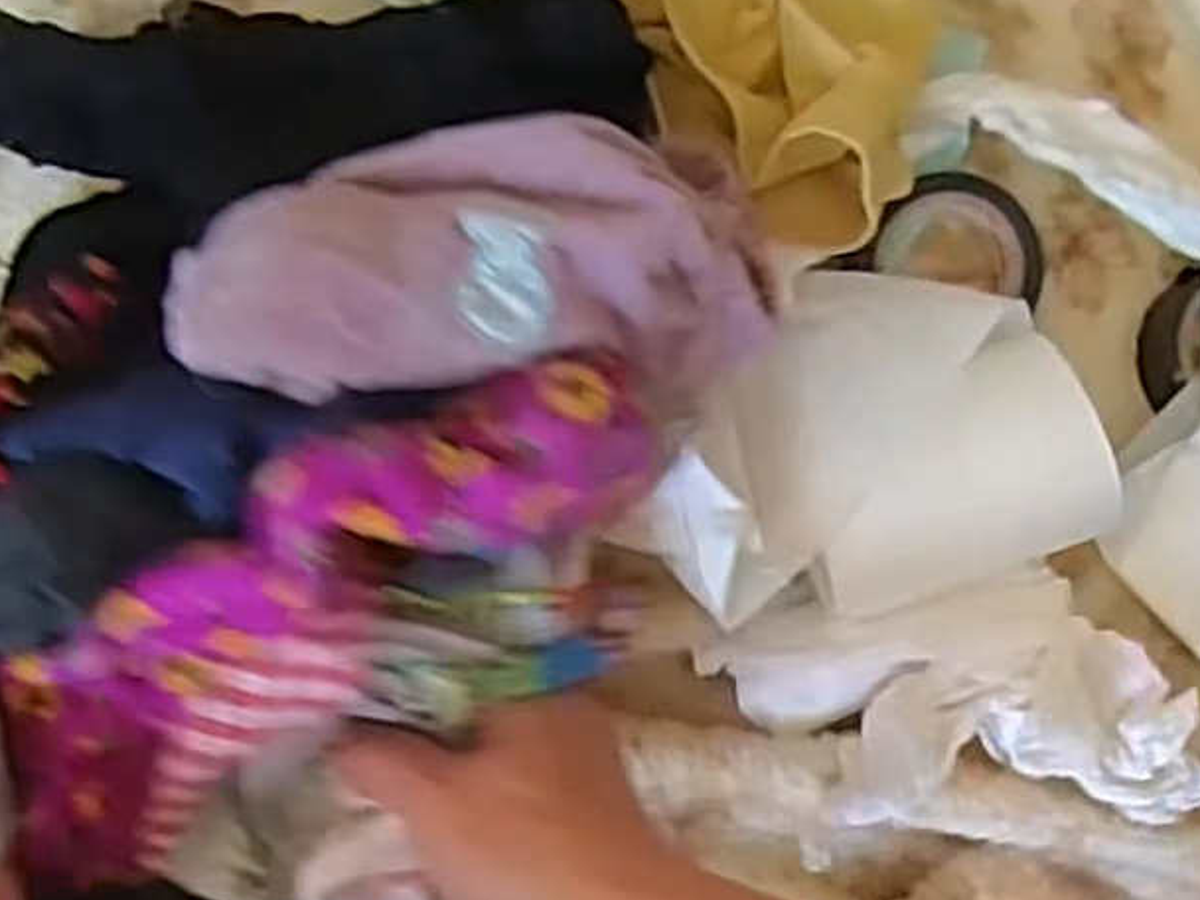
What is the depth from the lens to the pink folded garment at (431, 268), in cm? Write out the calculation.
Edge pixels: (177, 256), (770, 288)
Physical size across the line of sight ≈ 16.9 cm
Apparent size = sqrt((770 - 177)^2 + (288 - 256)^2) = 594 px
Focal length ≈ 1440 px
Distance = focal length * physical size / apparent size = 1440 * 16.9 / 594 = 41.0 cm
